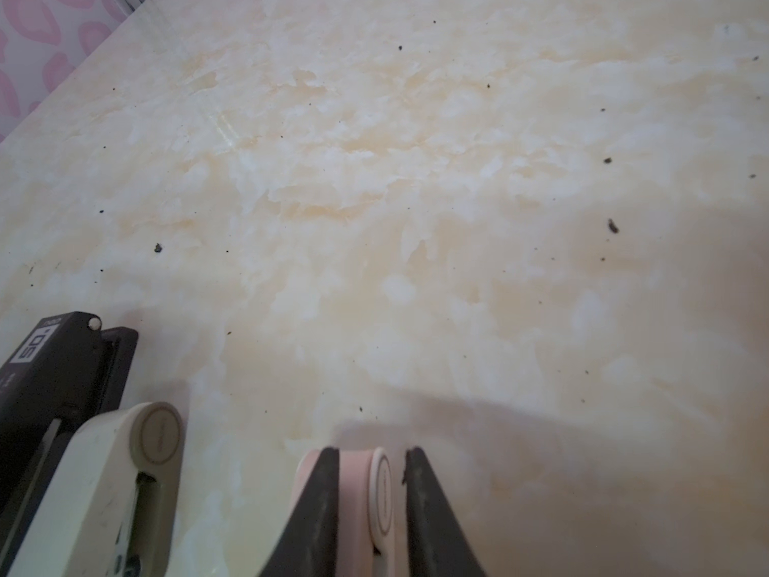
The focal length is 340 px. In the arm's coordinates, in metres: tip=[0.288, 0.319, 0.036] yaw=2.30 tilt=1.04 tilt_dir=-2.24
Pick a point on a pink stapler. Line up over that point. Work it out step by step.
Pink stapler: at (359, 495)
Where the gripper would land: (367, 467)
Gap right in the picture ≈ 0.000 m
Gap up in the picture ≈ -0.006 m
Picture right, in the arm's axes = (cos(yaw), sin(yaw)) = (cos(2.30), sin(2.30)) = (-0.666, 0.746)
Picture up, in the arm's axes = (-sin(yaw), cos(yaw)) = (-0.746, -0.666)
Move = gap right · picture right + gap up · picture up = 0.000 · (-0.666, 0.746) + (-0.006) · (-0.746, -0.666) = (0.004, 0.004) m
Goal = tip + move = (0.288, 0.319) + (0.004, 0.004) = (0.292, 0.323) m
Length of the move = √(0.004² + 0.004²) = 0.006 m
Lined up before moving (within 0.02 m)? 0.006 < 0.02, so yes
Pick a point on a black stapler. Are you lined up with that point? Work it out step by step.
Black stapler: at (20, 416)
Where the gripper would land: (367, 467)
Gap right in the picture ≈ -0.143 m
Gap up in the picture ≈ 0.020 m
Picture right, in the arm's axes = (cos(yaw), sin(yaw)) = (cos(2.30), sin(2.30)) = (-0.666, 0.746)
Picture up, in the arm's axes = (-sin(yaw), cos(yaw)) = (-0.746, -0.666)
Move = gap right · picture right + gap up · picture up = -0.143 · (-0.666, 0.746) + 0.020 · (-0.746, -0.666) = (0.080, -0.120) m
Goal = tip + move = (0.288, 0.319) + (0.080, -0.120) = (0.368, 0.199) m
Length of the move = √(0.080² + (-0.120)²) = 0.144 m
Lined up (within 0.02 m)? 0.144 ≥ 0.02, so no
